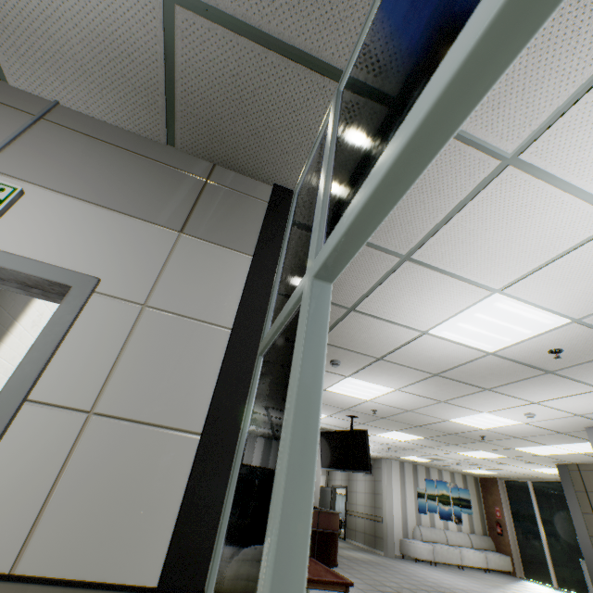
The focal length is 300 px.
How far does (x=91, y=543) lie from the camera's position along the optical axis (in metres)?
0.99

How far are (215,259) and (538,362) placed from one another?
4320 mm

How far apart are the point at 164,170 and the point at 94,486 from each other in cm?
172

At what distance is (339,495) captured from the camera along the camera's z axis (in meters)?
18.6

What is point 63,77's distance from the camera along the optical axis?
1.74 m

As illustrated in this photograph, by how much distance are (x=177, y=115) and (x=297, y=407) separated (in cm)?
195

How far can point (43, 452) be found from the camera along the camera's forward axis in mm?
1060

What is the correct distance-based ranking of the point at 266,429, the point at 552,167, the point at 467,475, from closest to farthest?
the point at 266,429 < the point at 552,167 < the point at 467,475

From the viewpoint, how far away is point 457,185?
1967 millimetres

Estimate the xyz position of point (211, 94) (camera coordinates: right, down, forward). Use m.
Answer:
(-0.49, -1.17, 1.71)

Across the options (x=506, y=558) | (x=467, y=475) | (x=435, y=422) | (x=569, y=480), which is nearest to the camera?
(x=435, y=422)

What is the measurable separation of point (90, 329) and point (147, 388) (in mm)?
371

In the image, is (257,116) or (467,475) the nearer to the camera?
(257,116)

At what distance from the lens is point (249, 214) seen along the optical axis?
1.96 m

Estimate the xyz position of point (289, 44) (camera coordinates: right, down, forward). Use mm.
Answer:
(-35, -1257, 1481)

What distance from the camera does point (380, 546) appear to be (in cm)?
1167

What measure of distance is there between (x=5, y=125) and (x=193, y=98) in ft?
3.47

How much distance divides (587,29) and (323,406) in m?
6.98

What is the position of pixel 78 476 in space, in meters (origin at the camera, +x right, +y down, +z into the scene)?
(-0.78, 0.64, 1.06)

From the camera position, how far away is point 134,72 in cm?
167

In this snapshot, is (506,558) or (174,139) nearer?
(174,139)

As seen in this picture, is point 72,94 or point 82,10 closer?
point 82,10

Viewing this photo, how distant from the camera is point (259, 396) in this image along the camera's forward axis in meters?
1.24
